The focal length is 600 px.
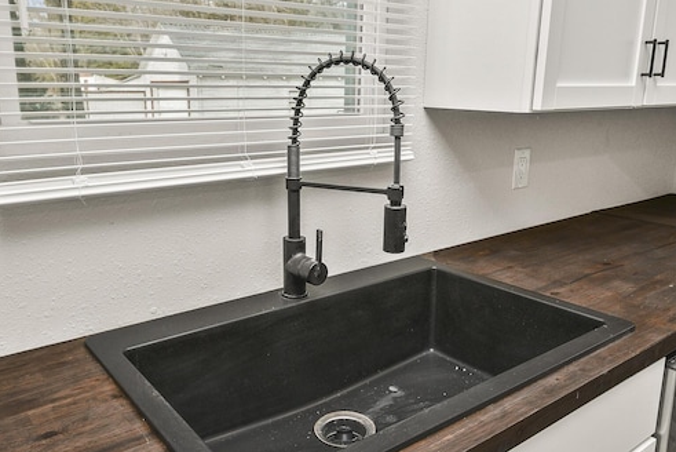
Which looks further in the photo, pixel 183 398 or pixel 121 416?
pixel 183 398

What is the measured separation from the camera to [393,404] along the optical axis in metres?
1.26

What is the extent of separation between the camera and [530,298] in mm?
1305

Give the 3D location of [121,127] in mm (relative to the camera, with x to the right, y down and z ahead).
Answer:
(-395, -180, 1088)

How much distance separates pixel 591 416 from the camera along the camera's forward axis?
101 centimetres

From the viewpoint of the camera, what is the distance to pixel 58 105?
3.32 ft

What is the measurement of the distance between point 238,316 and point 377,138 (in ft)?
1.83

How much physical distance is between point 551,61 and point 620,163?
1084 mm

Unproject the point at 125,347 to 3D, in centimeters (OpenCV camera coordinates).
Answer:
(-37, 21, 104)

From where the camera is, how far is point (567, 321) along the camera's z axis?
1.24 metres

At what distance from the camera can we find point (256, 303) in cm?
123

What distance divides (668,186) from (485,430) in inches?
83.3

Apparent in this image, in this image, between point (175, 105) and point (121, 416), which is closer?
point (121, 416)

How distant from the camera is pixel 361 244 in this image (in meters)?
1.47

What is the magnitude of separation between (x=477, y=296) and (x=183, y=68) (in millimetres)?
813

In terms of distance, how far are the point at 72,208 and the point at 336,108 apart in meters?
0.64

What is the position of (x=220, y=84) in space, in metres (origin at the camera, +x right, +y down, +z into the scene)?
(-0.23, -0.28, 1.17)

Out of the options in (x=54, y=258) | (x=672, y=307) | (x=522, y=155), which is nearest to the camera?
(x=54, y=258)

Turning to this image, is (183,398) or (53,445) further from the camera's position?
(183,398)

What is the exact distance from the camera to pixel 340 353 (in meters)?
1.30

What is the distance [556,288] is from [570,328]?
0.15m

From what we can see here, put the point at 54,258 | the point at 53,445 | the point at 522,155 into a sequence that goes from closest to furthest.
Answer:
1. the point at 53,445
2. the point at 54,258
3. the point at 522,155

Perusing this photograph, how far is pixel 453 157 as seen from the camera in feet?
5.33
